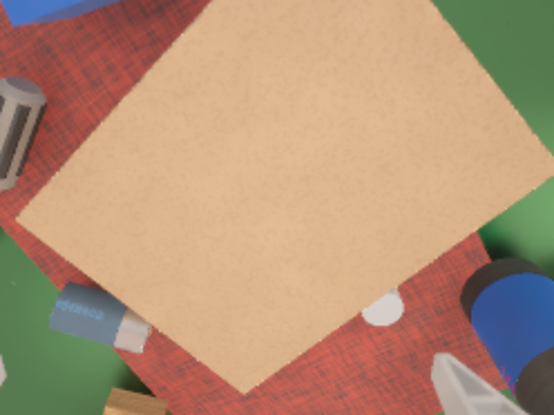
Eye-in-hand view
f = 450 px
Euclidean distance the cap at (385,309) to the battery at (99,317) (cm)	14.8
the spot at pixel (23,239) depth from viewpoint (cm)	24.1
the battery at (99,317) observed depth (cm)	23.6
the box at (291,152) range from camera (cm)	17.7
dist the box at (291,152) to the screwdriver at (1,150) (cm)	13.1
